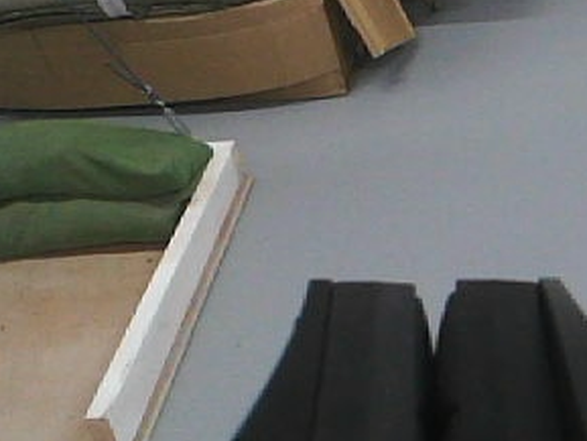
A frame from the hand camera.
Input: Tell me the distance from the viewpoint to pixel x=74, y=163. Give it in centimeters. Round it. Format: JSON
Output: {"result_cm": 170}
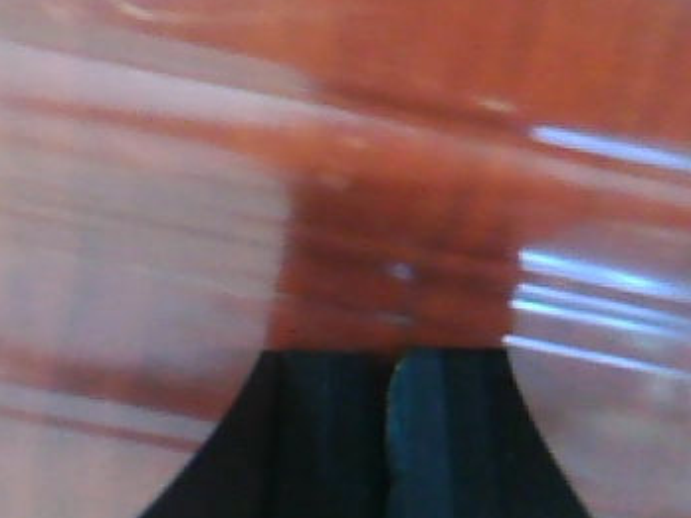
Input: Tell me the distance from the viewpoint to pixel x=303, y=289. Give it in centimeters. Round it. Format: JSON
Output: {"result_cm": 12}
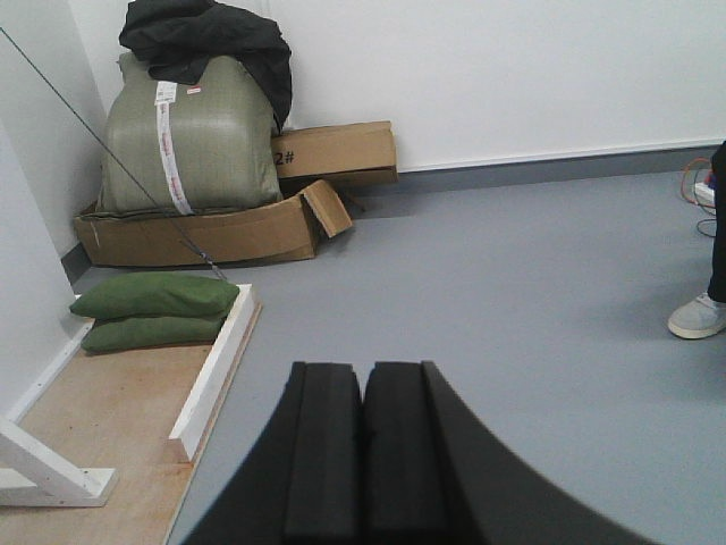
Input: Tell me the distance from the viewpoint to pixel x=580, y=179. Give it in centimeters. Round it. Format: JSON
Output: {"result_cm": 244}
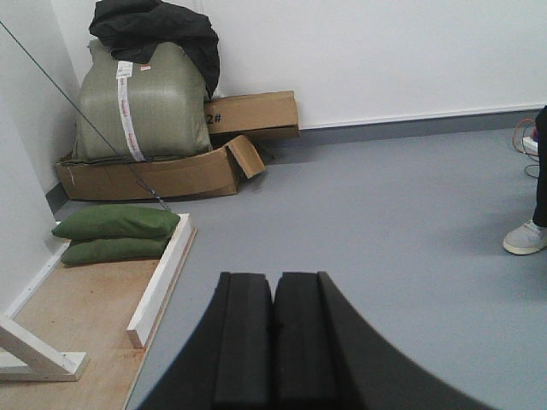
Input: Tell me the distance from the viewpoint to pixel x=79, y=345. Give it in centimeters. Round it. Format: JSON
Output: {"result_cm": 133}
